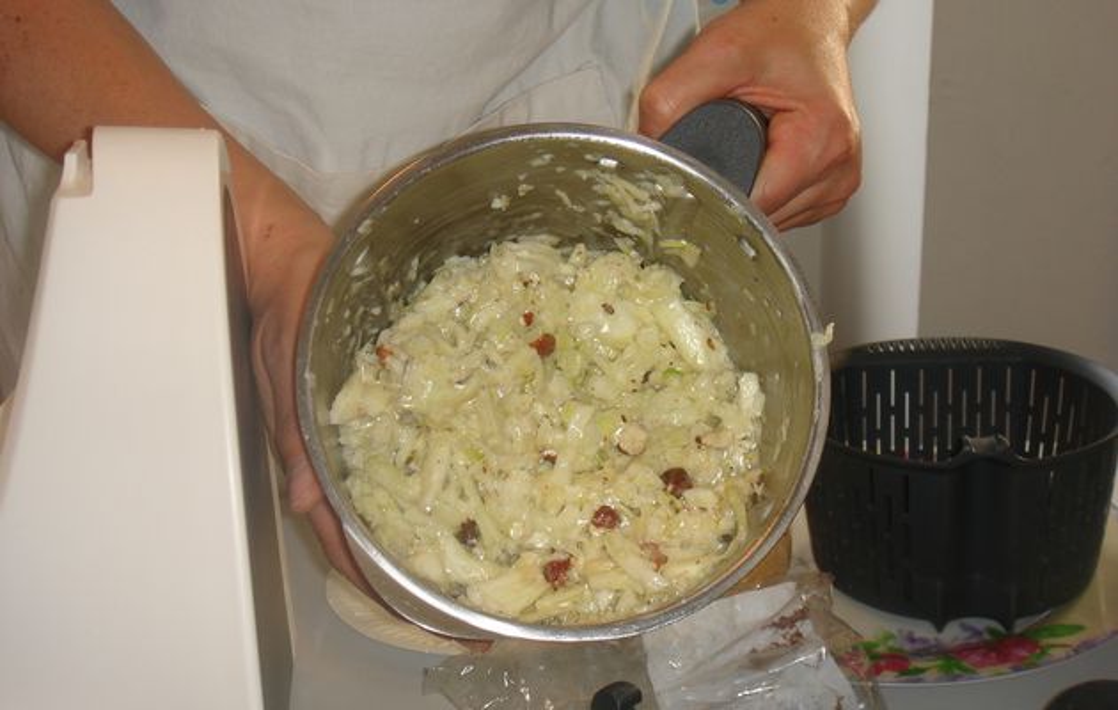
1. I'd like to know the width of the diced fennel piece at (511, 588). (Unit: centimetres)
1.4 cm.
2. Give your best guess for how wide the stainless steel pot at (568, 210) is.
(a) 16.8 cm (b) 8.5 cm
(a)
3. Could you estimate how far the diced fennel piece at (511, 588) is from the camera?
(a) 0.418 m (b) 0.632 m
(b)
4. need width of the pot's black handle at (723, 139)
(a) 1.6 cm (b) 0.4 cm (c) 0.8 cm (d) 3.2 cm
(d)
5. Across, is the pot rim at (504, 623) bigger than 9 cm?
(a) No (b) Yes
(b)
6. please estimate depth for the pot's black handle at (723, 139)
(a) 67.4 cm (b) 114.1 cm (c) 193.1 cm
(a)
